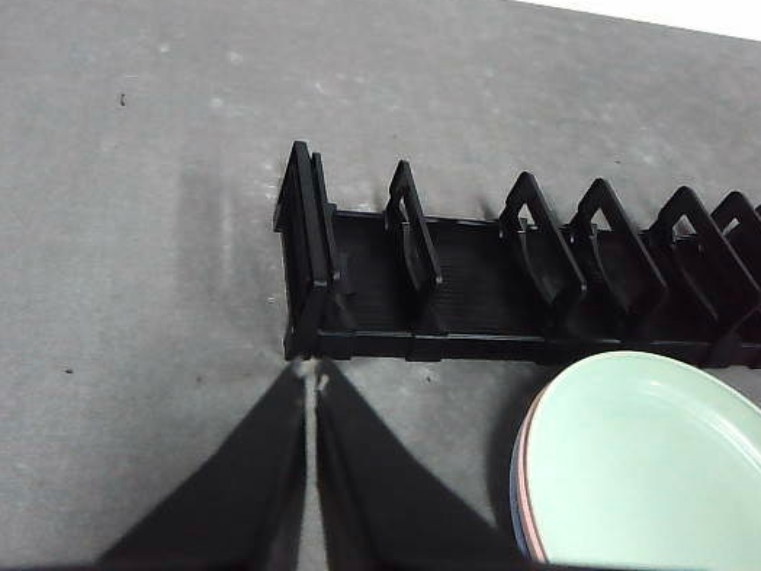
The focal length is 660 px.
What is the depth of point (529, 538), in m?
0.330
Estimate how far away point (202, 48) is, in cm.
60.9
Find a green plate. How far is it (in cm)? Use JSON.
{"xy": [646, 451], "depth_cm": 40.1}
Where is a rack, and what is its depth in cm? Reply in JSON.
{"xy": [398, 281], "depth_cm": 46.2}
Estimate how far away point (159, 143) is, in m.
0.512
